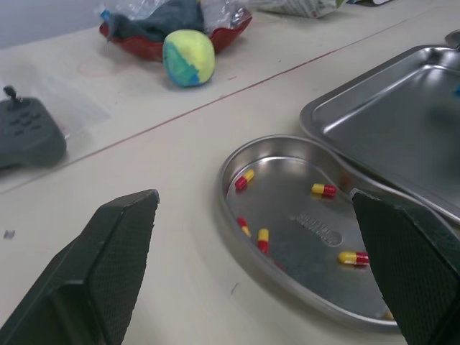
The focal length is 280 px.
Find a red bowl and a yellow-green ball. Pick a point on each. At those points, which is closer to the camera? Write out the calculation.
Red bowl: at (155, 49), depth: about 39.2 cm
Yellow-green ball: at (189, 58), depth: about 33.6 cm
Comparison: 33.6 < 39.2
Answer: yellow-green ball
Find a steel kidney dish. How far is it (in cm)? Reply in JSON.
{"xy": [224, 180], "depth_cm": 22.5}
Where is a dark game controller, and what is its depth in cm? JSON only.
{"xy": [25, 133], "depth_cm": 24.3}
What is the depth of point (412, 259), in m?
0.068
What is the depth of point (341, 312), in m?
0.149
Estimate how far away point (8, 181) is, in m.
0.259
